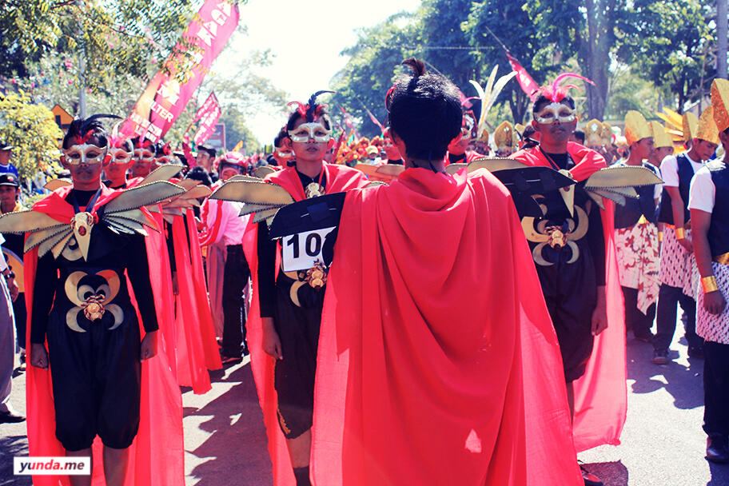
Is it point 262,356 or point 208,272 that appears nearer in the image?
point 262,356

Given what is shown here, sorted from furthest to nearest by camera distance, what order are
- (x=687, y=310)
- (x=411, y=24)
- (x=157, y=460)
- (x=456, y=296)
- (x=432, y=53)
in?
(x=411, y=24)
(x=432, y=53)
(x=687, y=310)
(x=157, y=460)
(x=456, y=296)

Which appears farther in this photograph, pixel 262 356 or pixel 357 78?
pixel 357 78

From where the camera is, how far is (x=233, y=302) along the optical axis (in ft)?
23.9

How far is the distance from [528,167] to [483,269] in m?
0.92

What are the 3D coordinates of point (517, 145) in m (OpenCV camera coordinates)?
(2.95, -1.87, 12.84)

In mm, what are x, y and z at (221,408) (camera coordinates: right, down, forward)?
(-1242, 1436, 5762)

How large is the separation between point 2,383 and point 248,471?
233 cm

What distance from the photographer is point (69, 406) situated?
3334 mm

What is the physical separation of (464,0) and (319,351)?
32690mm

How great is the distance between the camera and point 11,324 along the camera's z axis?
5.31 meters

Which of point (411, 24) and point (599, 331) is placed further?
point (411, 24)

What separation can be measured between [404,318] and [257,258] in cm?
157

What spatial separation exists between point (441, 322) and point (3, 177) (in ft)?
19.9

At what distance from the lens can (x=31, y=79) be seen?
20.3 m

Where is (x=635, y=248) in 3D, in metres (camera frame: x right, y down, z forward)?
(3.11, 0.06, 7.62)

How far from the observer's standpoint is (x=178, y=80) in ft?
22.8

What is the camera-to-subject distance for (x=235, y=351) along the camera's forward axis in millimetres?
7352

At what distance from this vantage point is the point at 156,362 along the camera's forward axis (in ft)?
12.1

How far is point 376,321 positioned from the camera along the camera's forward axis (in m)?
2.28

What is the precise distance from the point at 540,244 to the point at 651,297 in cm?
407

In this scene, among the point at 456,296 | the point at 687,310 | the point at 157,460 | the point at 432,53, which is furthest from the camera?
the point at 432,53

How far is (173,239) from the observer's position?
571 cm
